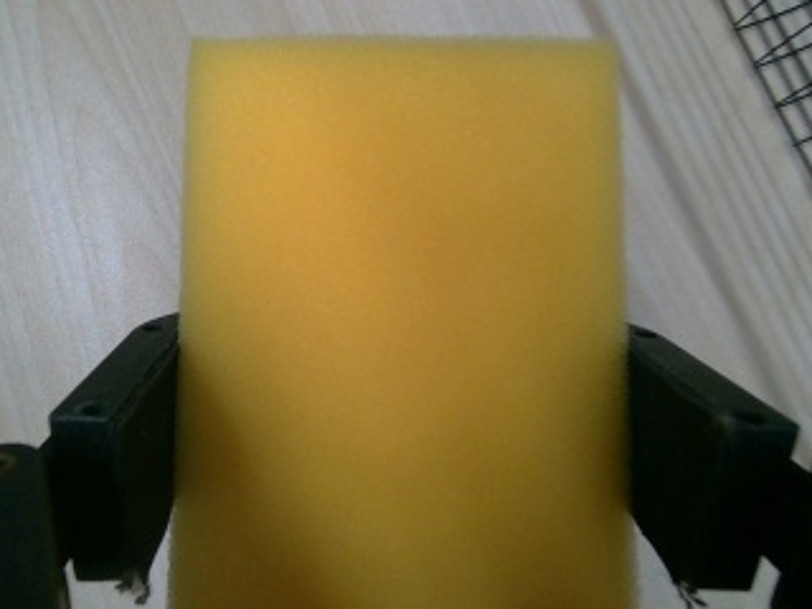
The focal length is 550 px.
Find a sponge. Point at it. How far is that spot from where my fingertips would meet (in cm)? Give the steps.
Where the fingertips would meet: at (377, 336), depth ≈ 11.2 cm
Sponge: at (399, 315), depth ≈ 7.8 cm
Forward = object depth - fingertip depth = 7.8 - 11.2 = -3.4 cm
Right of the fingertips ≈ 0.0 cm
Down from the fingertips ≈ -0.5 cm
Straight-line distance = √(forward² + right² + down²) = √((-3.4)² + 0.0² + (-0.5)²) = 3.4 cm
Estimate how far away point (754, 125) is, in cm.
15.9
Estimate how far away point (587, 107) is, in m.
0.081
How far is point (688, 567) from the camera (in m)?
0.068
